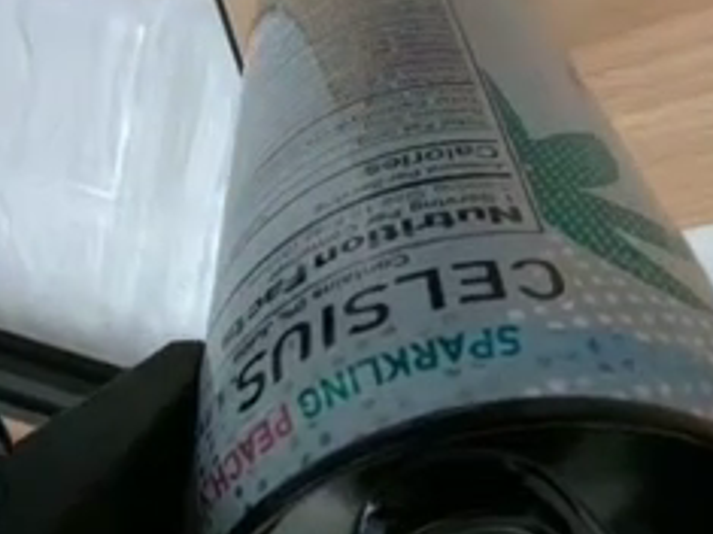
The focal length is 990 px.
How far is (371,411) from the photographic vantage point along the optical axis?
0.069m

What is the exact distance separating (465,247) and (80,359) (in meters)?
0.276

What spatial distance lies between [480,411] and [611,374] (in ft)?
0.033

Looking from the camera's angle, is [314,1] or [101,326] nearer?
[314,1]

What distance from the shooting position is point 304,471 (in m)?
0.068

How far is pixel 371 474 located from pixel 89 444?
0.087 ft

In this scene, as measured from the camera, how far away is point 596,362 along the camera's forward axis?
69 millimetres

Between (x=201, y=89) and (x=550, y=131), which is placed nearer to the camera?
(x=550, y=131)

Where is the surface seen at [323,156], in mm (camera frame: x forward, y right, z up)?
(101, -3, 11)

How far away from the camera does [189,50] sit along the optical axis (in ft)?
0.889

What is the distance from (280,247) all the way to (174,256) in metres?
0.223

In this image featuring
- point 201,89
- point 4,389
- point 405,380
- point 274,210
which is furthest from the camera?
point 4,389

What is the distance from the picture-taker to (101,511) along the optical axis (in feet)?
0.258

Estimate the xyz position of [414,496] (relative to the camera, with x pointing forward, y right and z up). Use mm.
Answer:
(70, 4, -16)

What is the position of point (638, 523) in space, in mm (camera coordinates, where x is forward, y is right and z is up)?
(73, 21, -19)

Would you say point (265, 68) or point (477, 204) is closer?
point (477, 204)

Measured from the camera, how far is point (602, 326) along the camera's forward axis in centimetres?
7.3

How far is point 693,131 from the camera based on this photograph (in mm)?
216

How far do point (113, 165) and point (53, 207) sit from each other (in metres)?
0.027

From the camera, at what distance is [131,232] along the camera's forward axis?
30.6cm

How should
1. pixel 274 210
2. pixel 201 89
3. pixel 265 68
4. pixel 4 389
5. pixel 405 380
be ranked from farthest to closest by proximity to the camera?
pixel 4 389 > pixel 201 89 > pixel 265 68 > pixel 274 210 > pixel 405 380

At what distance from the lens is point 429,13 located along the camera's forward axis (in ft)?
0.427
